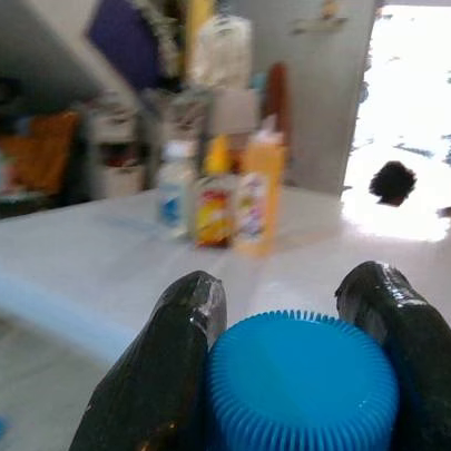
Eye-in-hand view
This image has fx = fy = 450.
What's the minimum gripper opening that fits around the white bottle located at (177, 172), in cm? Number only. 4.6
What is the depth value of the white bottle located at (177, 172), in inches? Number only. 23.6
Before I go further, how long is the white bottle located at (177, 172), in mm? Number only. 131
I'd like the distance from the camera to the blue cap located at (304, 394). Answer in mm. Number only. 64
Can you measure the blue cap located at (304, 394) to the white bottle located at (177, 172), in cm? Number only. 56.4
